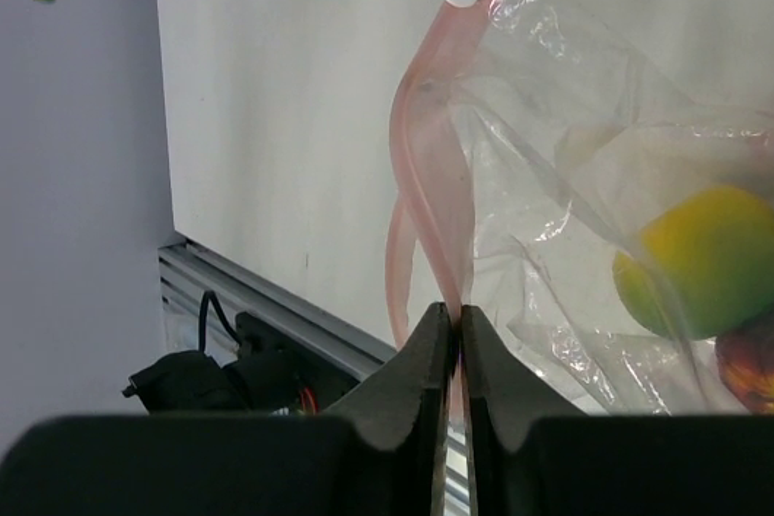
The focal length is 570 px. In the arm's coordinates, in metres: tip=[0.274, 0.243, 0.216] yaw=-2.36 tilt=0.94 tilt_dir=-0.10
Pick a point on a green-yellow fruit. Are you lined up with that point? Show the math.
Green-yellow fruit: pixel (719, 248)
Where the gripper would land if lowered vertically: (692, 225)
Error right in the image ≈ 0.014 m
Error up in the image ≈ -0.010 m
Image right, in the arm's axes = (cos(yaw), sin(yaw)) = (cos(-2.36), sin(-2.36)) = (-0.710, -0.704)
Image up, in the arm's axes = (-sin(yaw), cos(yaw)) = (0.704, -0.710)
Move = error right × image right + error up × image up = 0.014 × (-0.710, -0.704) + (-0.010) × (0.704, -0.710) = (-0.017, -0.003) m
New position = tip + move = (0.274, 0.243) + (-0.017, -0.003) = (0.257, 0.240) m
Distance to move = √((-0.017)² + (-0.003)²) = 0.017 m
Lined up (within 0.02 m)? 0.017 < 0.02, so yes
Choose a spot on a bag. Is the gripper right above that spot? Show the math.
Bag: pixel (602, 209)
Where the gripper would land if lowered vertically: (692, 225)
Error right in the image ≈ -0.057 m
Error up in the image ≈ 0.000 m
Image right, in the arm's axes = (cos(yaw), sin(yaw)) = (cos(-2.36), sin(-2.36)) = (-0.710, -0.704)
Image up, in the arm's axes = (-sin(yaw), cos(yaw)) = (0.704, -0.710)
Move = error right × image right + error up × image up = -0.057 × (-0.710, -0.704) + 0.000 × (0.704, -0.710) = (0.040, 0.040) m
New position = tip + move = (0.274, 0.243) + (0.040, 0.040) = (0.314, 0.283) m
Distance to move = √(0.040² + 0.040²) = 0.057 m
Lined up (within 0.02 m)? 0.057 ≥ 0.02, so no
